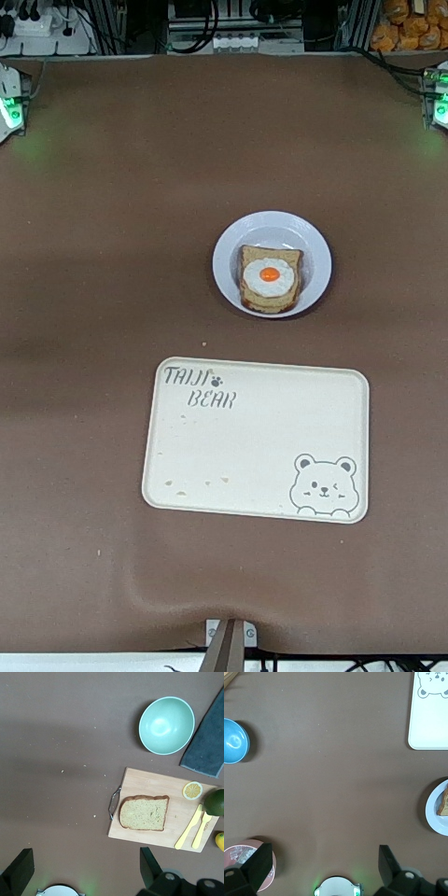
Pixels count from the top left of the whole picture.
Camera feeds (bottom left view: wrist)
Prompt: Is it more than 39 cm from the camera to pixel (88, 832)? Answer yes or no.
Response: yes

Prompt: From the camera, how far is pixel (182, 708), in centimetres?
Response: 43.7 cm

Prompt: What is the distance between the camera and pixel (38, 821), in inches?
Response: 21.8 in

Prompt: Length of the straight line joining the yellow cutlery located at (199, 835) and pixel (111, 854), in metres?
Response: 0.294 m

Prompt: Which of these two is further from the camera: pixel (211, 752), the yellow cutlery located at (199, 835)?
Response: the yellow cutlery located at (199, 835)

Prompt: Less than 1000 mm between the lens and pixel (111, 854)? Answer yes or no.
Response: yes

